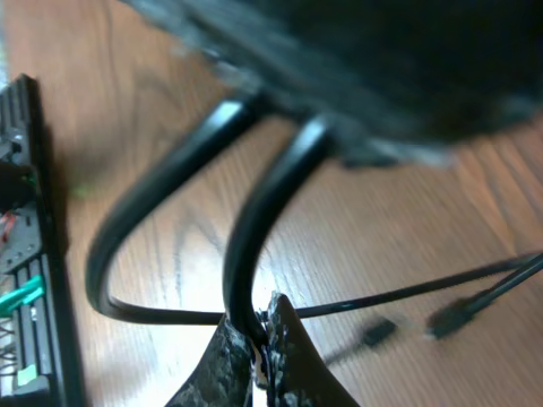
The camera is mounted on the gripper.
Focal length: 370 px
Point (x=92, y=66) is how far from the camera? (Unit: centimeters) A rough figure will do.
~49 centimeters.
